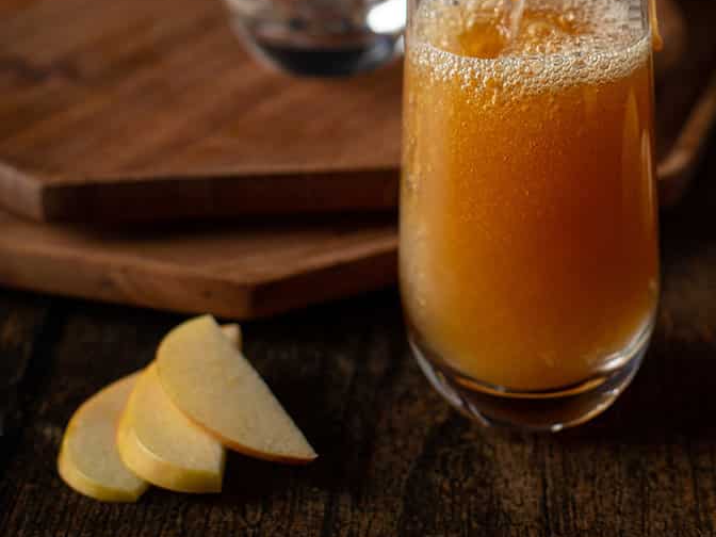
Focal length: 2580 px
Q1. Work out how far the apple slice seen at x=171, y=437 is from the camera's viewpoint.
A1. Somewhere near 20.2 inches.

Q2. What's the distance to the stemless champagne flute seen at x=531, y=69 from the camera position?
A2. I'd say 19.6 inches.

Q3. Estimate, in the real 3D scene, the distance from the apple slice seen at x=171, y=437 to the stemless champagne flute seen at x=531, y=69.
A3. It comes to 4.1 inches.

